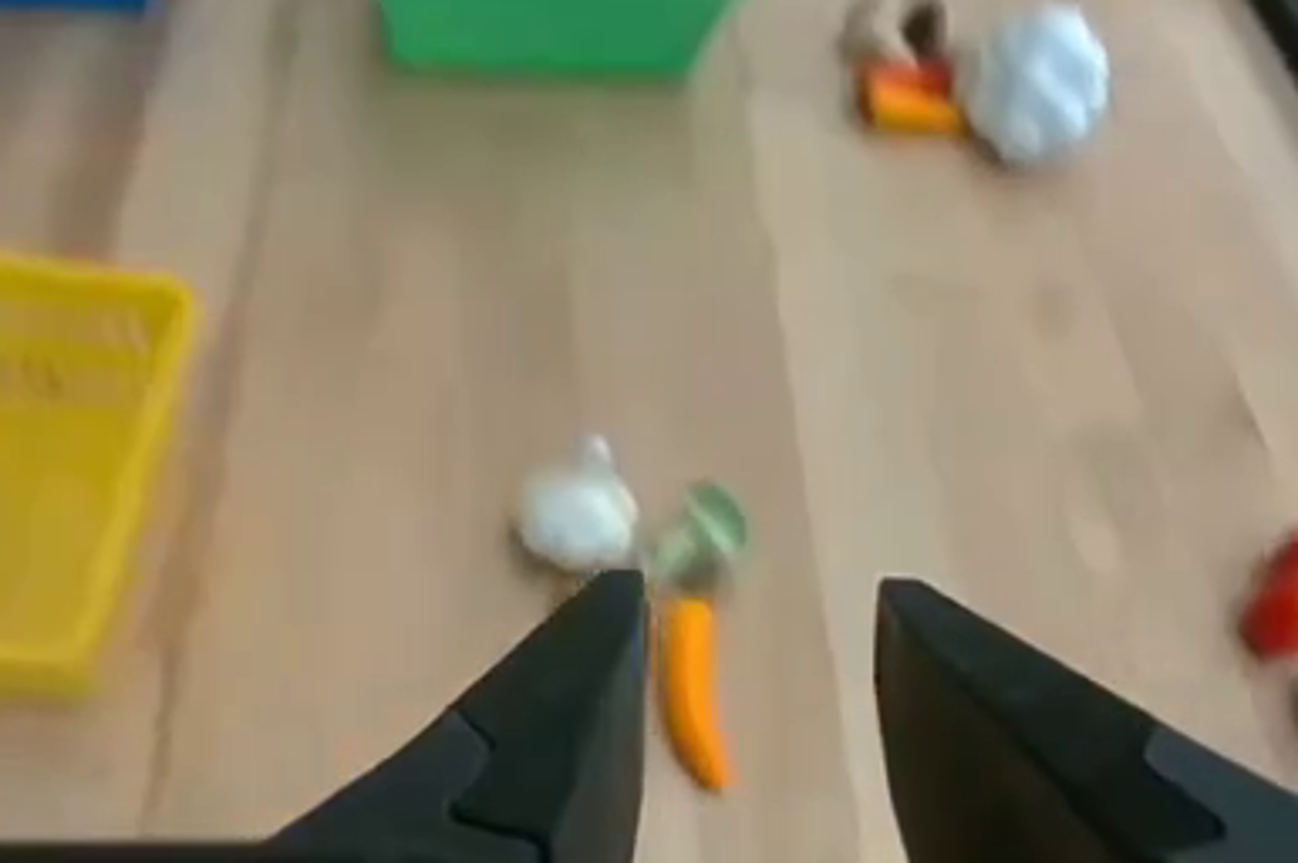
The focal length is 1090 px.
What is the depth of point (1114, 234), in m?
0.469
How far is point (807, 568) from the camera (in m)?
0.350
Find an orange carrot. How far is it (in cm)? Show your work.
Pixel: (692, 621)
Edges: (681, 602), (700, 783)
Apparent size = √((700 − 681)² + (783 − 602)²) = 182 px
True size ≈ 5.1 cm
Distance from the camera = focal length × true size ÷ apparent size = 1090 × 5.1 ÷ 182 = 30.5 cm
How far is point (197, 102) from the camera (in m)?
0.415
